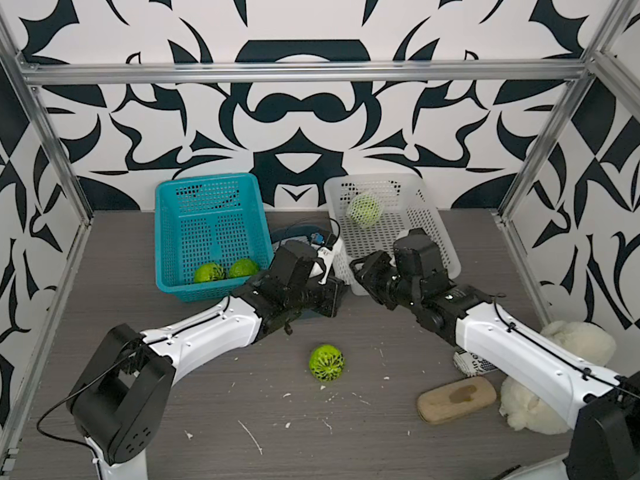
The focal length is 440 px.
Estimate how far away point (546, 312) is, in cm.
109.2
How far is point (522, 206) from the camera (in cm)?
121.9
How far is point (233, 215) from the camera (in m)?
1.21
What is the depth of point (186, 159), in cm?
114.0
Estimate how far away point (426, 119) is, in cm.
105.5
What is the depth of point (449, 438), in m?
0.85
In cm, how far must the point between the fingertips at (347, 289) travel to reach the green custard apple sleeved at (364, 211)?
33.0
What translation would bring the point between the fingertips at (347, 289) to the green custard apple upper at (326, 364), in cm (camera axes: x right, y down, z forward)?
-3.9, 14.8, 1.1
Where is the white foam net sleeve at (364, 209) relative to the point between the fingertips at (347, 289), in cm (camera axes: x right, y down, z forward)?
8.5, -18.5, 25.9
